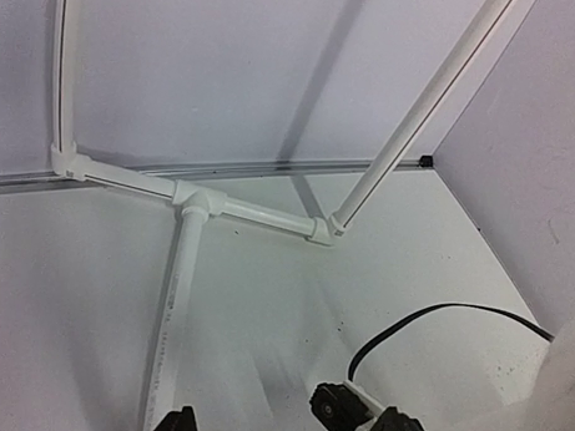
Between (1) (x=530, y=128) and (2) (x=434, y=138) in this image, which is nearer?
(1) (x=530, y=128)

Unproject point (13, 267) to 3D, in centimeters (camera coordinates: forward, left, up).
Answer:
(41.4, 31.3, -6.0)

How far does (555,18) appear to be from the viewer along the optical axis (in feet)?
1.924

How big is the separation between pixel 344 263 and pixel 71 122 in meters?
0.411

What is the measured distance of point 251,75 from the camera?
547 mm

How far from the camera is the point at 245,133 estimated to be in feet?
2.052

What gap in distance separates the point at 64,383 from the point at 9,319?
94 millimetres

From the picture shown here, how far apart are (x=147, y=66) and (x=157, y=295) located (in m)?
0.272

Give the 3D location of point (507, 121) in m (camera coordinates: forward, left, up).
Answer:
(0.716, -0.414, 0.177)

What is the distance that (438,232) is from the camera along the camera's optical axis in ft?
2.330

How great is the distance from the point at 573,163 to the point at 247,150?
1.797ft

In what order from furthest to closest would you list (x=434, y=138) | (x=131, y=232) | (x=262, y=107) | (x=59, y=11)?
(x=434, y=138) → (x=262, y=107) → (x=131, y=232) → (x=59, y=11)

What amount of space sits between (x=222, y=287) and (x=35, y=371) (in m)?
0.238

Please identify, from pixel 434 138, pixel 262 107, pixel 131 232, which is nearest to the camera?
pixel 131 232

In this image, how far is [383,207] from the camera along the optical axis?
0.701 m

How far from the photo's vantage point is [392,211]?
0.703 meters

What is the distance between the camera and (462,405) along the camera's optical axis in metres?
0.493

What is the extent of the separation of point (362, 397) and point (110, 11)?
46.2 cm

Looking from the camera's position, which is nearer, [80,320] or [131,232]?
[80,320]

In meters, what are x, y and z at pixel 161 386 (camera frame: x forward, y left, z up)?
(0.396, 0.128, -0.174)

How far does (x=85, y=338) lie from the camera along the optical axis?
399mm

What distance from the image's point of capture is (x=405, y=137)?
475 mm

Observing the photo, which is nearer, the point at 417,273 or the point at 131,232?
the point at 131,232
